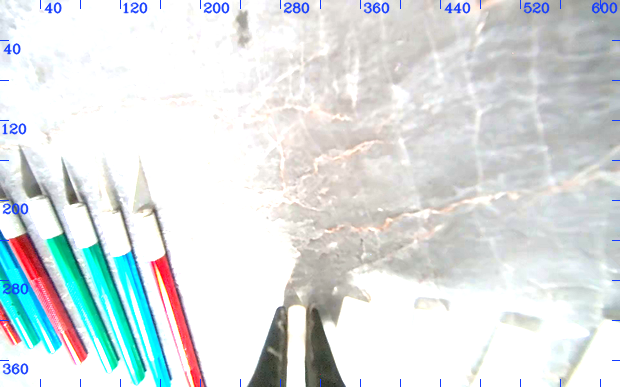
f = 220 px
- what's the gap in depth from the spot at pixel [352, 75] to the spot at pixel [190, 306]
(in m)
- Approximately 0.048 meters.
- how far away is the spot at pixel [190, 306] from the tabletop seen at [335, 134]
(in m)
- I'd say 0.108 meters.
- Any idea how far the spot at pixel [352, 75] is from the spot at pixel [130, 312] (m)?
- ~0.163 meters
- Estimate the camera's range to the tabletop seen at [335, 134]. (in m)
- It's about 0.070 meters away.
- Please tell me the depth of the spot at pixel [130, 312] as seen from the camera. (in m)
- I'd say 0.127 meters.
